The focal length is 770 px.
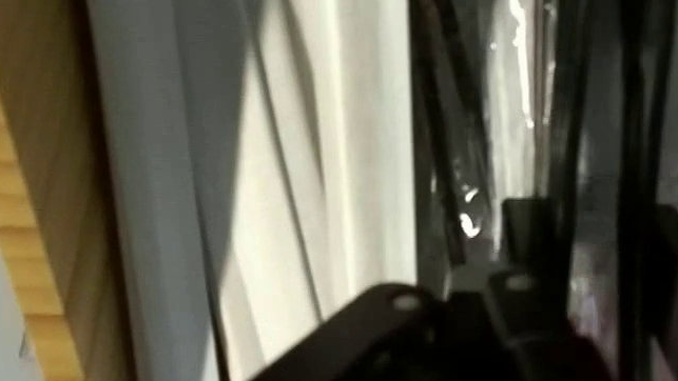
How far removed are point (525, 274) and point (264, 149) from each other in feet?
0.19

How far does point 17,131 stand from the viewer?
130mm

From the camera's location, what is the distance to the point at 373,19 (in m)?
0.14

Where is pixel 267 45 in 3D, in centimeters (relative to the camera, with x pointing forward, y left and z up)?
(14.8, 1.3, 2.7)

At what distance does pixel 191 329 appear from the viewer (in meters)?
0.17

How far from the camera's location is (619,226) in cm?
15.6

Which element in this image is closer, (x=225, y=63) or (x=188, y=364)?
(x=225, y=63)

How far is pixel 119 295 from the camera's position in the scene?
0.566ft

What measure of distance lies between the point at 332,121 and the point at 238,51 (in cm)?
2.2

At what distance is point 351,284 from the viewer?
16.5cm

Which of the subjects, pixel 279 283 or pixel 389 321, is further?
pixel 279 283

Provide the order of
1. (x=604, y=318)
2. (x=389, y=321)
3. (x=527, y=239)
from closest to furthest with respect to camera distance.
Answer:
(x=389, y=321) < (x=527, y=239) < (x=604, y=318)

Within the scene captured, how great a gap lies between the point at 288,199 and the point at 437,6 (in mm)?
50

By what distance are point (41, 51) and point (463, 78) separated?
0.08m

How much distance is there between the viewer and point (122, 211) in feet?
0.53

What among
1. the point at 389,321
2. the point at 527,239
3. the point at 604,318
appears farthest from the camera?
the point at 604,318

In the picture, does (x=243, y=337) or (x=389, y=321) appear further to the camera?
(x=243, y=337)

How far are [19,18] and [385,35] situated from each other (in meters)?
0.06

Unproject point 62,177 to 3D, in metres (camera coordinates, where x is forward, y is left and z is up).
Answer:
(0.145, 0.048, 0.002)

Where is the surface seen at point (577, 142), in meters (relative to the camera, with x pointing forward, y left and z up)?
(0.154, -0.049, 0.010)

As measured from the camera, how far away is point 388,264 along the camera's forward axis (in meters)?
0.16

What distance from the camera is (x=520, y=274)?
127 millimetres

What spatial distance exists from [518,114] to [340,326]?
69 millimetres
